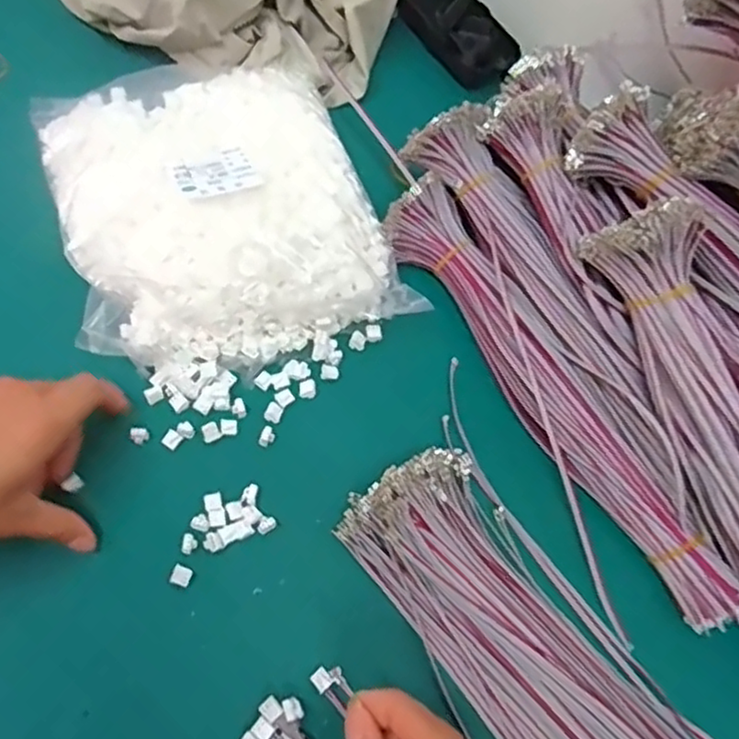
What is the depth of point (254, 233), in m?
0.401
